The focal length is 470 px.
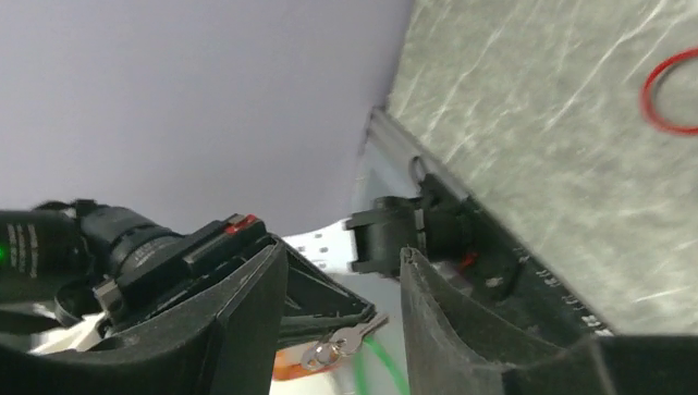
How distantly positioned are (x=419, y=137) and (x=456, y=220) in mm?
171

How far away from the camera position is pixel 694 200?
342 millimetres

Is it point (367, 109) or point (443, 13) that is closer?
point (443, 13)

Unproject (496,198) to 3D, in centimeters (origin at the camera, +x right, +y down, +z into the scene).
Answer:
(17.0, 0.1, 54.1)

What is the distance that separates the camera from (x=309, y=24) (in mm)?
666

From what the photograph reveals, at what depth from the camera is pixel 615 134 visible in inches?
15.63

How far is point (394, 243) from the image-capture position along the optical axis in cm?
50.2

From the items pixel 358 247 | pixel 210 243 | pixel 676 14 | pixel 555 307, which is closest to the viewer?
pixel 210 243

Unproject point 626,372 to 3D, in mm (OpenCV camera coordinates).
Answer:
(19, 12, 31)

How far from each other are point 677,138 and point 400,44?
1.529ft

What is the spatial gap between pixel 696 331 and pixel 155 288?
1.252 feet

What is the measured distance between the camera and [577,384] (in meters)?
0.035

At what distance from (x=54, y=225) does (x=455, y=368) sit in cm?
28.6

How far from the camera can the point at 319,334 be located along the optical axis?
236 mm

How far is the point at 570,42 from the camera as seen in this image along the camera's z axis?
434 millimetres

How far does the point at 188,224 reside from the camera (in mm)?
783

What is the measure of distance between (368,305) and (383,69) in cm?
57.1

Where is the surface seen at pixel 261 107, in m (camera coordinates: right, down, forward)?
(-0.130, -0.136, 0.711)

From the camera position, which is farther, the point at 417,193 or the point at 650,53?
the point at 417,193

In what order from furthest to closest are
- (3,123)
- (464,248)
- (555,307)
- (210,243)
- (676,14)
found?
(3,123)
(464,248)
(555,307)
(676,14)
(210,243)

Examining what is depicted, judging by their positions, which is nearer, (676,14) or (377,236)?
(676,14)

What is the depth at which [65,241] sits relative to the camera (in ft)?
0.910

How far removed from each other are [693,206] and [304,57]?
51.9 centimetres
